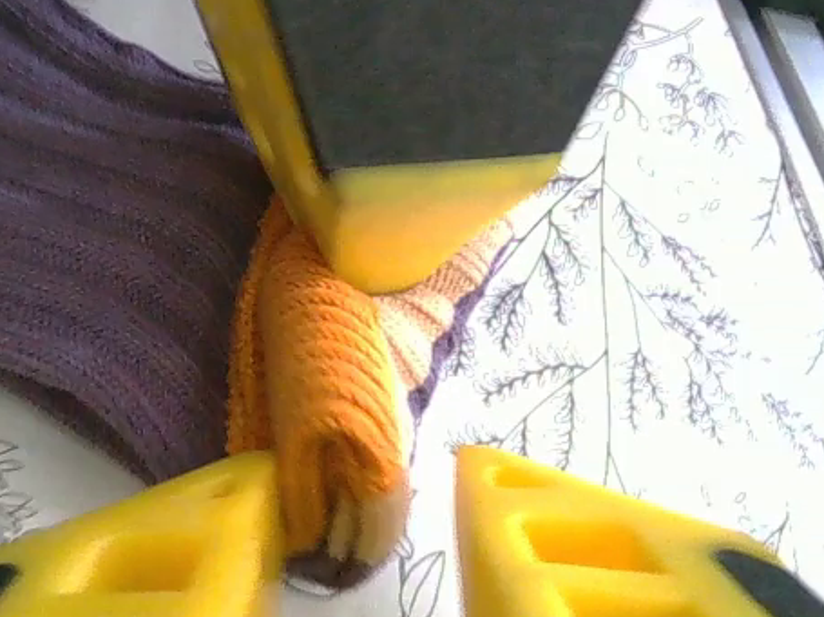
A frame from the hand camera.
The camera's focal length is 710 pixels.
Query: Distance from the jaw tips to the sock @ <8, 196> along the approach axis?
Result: 4.2 centimetres
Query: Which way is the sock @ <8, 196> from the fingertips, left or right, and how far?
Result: 6.1 centimetres left
